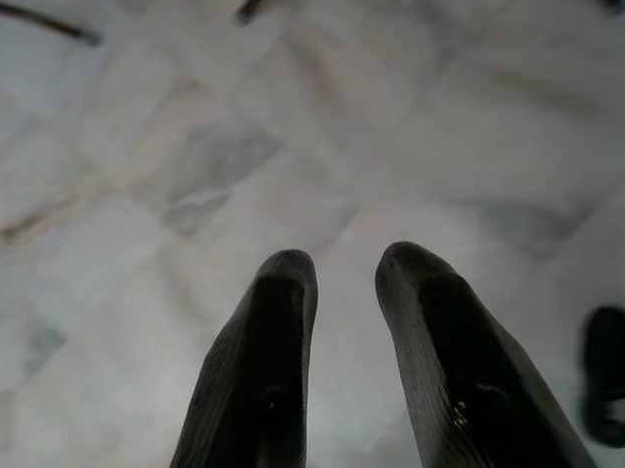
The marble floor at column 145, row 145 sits 0.818 meters from the camera.
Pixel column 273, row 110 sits 0.788 meters from the camera.
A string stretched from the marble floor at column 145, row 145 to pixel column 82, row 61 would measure 0.253 meters.
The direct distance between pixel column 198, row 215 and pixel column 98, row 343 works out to 0.328 meters.
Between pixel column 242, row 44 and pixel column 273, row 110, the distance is 0.156 meters.
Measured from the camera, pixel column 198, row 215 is 0.786 meters away.
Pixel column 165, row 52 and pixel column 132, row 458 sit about 0.808 meters from each other.
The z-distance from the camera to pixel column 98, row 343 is 0.804 meters.
